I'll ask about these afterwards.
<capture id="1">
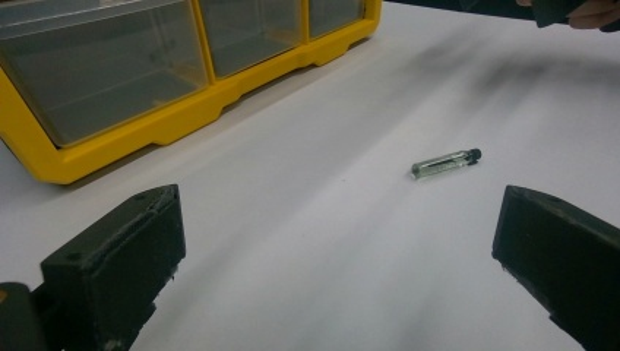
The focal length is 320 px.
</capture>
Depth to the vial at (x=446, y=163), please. 21.5 centimeters
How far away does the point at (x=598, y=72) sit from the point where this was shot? 33.5 centimeters
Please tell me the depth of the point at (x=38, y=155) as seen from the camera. 18.4 centimeters
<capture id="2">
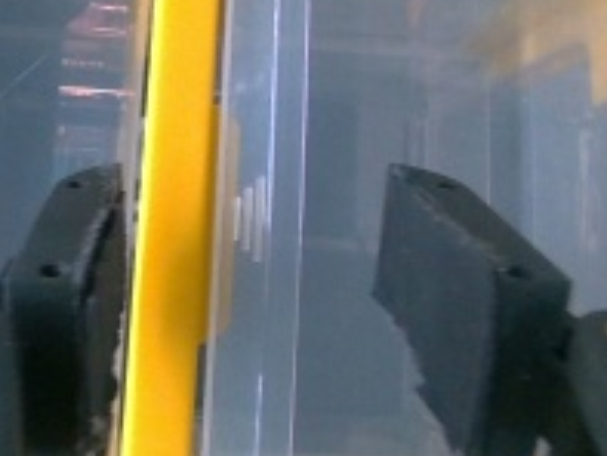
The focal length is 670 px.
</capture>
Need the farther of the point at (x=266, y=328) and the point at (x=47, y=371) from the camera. the point at (x=266, y=328)
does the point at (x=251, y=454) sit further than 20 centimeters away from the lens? no
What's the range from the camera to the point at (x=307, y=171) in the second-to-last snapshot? 22.2 centimeters
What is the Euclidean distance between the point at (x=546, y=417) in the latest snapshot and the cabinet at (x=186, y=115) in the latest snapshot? 7.3 centimeters
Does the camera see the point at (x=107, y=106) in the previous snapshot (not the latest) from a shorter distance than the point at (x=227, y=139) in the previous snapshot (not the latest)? yes
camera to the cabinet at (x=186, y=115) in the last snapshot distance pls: 11.8 centimeters
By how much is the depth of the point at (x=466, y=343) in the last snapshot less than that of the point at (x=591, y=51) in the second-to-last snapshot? 29.3 centimeters
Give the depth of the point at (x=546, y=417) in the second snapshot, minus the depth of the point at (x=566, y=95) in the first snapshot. -21.5 centimeters
